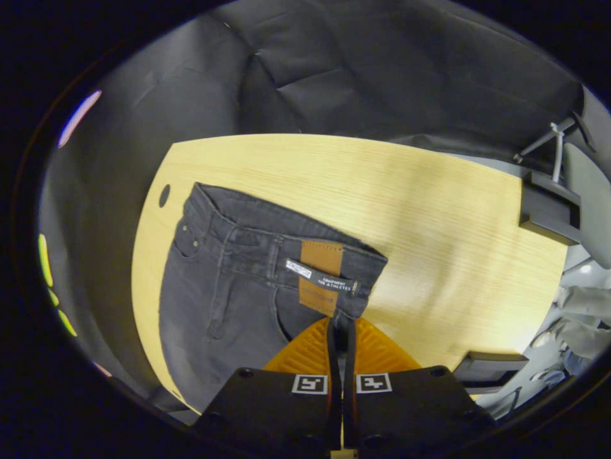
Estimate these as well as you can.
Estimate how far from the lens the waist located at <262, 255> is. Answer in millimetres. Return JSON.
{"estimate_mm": 188}
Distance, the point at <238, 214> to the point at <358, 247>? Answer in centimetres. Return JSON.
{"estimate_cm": 13.8}
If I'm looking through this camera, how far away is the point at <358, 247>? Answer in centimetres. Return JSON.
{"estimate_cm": 15.8}
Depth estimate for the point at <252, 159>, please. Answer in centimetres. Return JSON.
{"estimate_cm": 24.6}
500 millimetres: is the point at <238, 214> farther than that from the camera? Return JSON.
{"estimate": false}
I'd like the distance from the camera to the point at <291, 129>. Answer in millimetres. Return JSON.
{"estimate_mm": 773}
